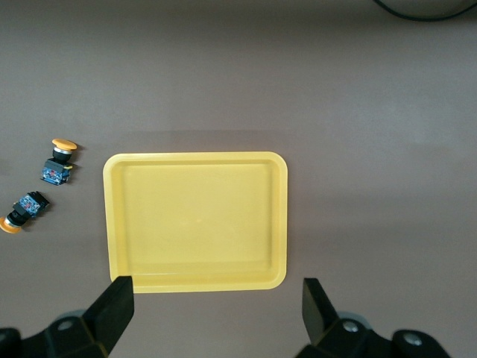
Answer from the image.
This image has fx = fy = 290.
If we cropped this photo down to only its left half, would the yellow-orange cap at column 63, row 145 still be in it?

Yes

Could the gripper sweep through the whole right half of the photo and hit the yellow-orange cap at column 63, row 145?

No

